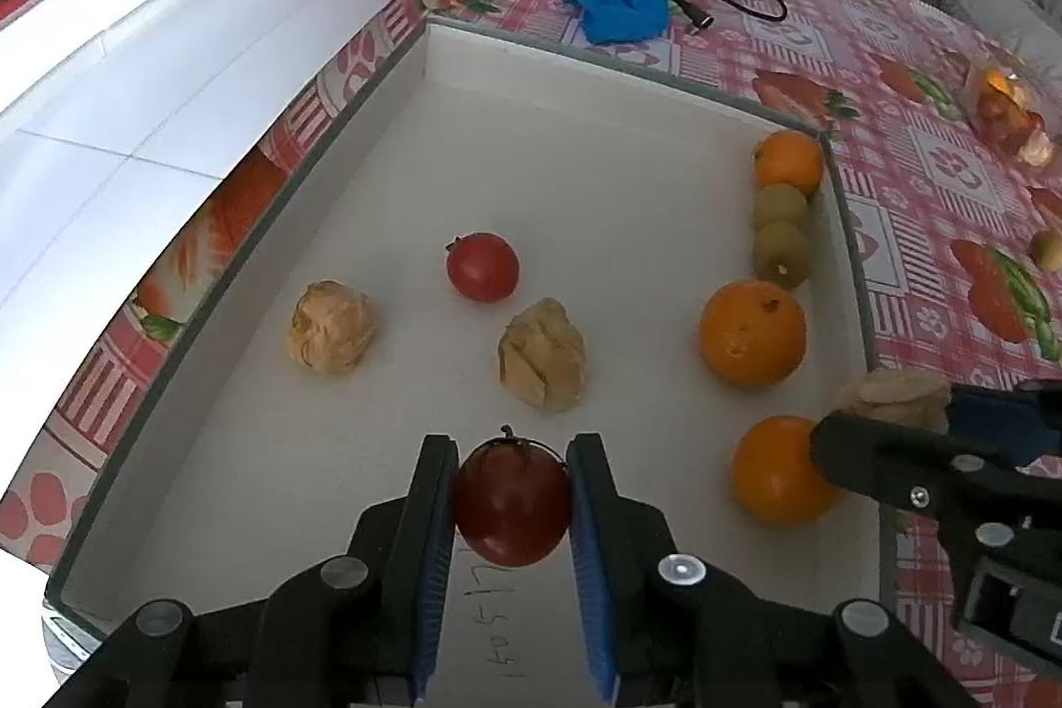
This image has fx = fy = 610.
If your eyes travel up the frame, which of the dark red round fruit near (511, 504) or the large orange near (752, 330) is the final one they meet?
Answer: the large orange
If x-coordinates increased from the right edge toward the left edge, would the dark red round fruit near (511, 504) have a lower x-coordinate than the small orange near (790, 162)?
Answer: no
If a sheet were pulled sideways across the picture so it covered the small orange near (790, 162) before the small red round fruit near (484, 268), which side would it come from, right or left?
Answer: right
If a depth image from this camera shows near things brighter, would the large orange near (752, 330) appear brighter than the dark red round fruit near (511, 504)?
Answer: no
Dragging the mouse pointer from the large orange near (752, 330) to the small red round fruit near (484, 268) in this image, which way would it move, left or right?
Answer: left
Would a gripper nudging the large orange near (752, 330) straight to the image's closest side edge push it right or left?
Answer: right
